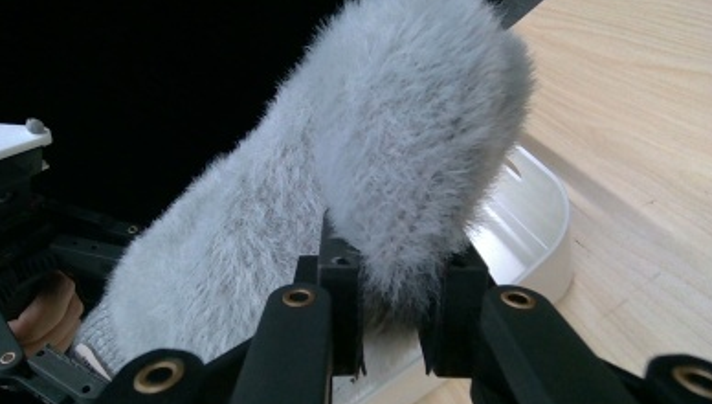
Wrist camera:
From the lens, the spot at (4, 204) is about 19.4 centimeters away.
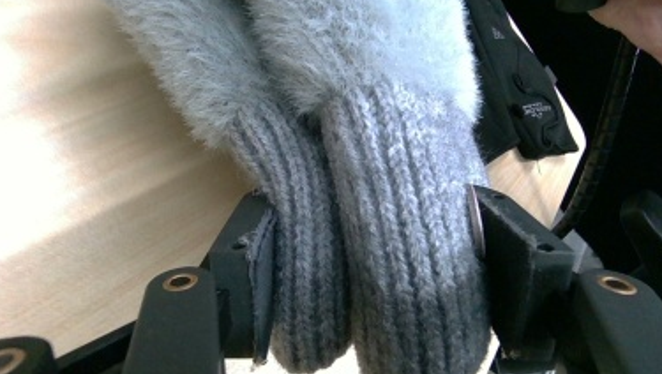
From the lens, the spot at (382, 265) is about 7.6 centimeters away.
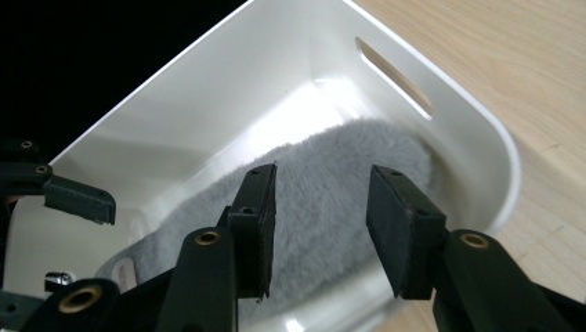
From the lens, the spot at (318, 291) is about 16.2 centimeters away.
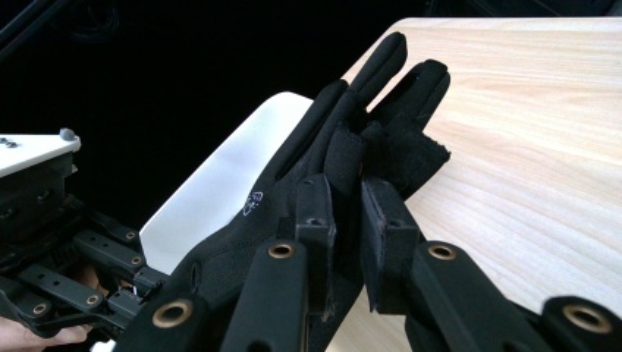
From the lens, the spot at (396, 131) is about 11.2 centimeters away.
